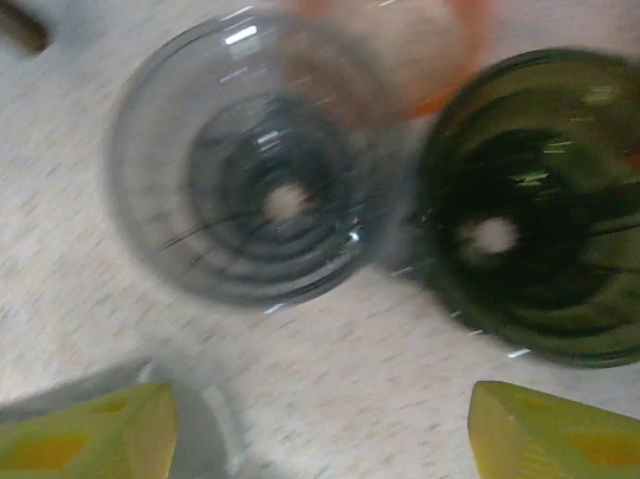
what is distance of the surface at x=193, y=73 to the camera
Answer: It's about 6.8 inches away.
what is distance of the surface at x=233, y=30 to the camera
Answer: It's about 6.5 inches away.
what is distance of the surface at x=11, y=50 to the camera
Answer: It's about 10.2 inches away.
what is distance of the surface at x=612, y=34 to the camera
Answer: It's about 9.5 inches away.
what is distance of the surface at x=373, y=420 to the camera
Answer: It's about 8.7 inches away.
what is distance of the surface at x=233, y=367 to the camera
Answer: It's about 9.0 inches away.
